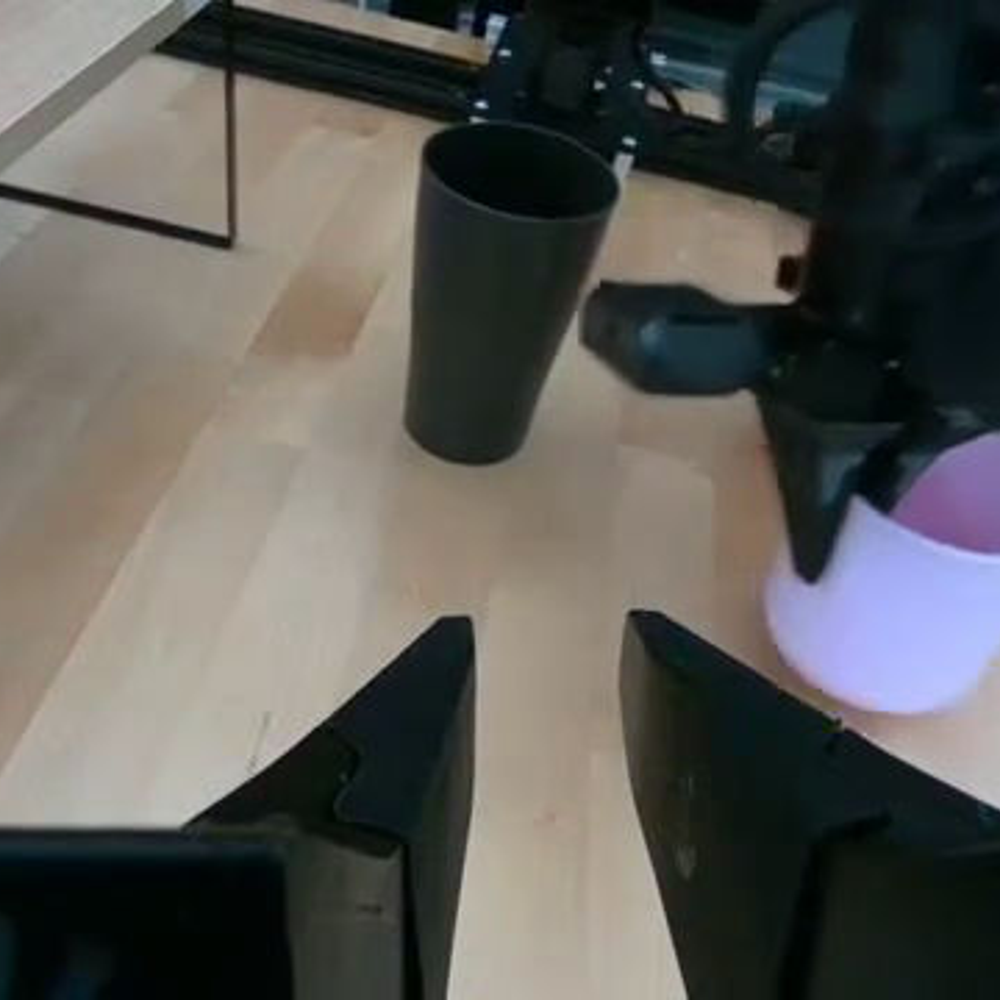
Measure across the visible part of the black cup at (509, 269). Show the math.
Actual size ~ 14.2 cm
Endpoints: (489, 461), (524, 127)
Apparent size = sqrt((524 - 489)**2 + (461 - 127)**2) = 336 px
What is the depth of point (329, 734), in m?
0.07
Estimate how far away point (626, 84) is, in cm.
65.1
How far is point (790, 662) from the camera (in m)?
0.34
